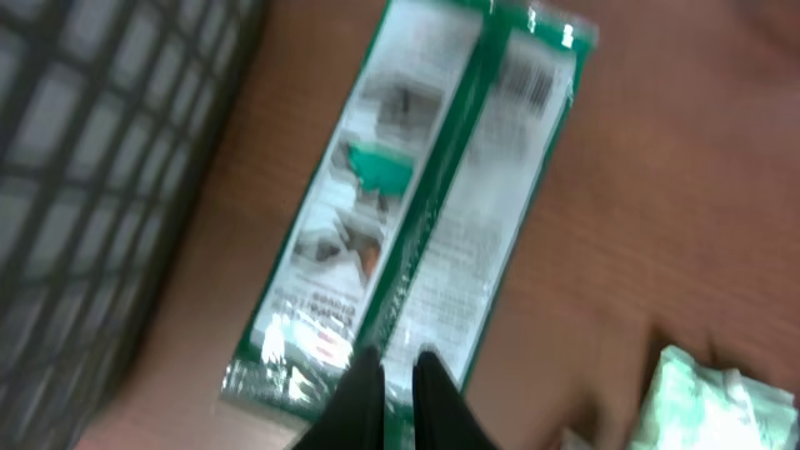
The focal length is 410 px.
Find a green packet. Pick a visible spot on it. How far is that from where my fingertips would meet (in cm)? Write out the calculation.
Where the fingertips would meet: pixel (399, 369), depth ≈ 9.5 cm
Green packet: pixel (395, 254), depth ≈ 24.8 cm
Forward = object depth − fingertip depth = 24.8 − 9.5 = 15.3 cm
Right of the fingertips ≈ -0.4 cm
Down from the fingertips ≈ -1.6 cm
Total distance = √(forward² + right² + down²) = √(15.3² + (-0.4)² + (-1.6)²) = 15.4 cm
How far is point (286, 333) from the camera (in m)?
0.247
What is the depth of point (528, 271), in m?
0.264
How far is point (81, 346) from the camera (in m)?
0.184
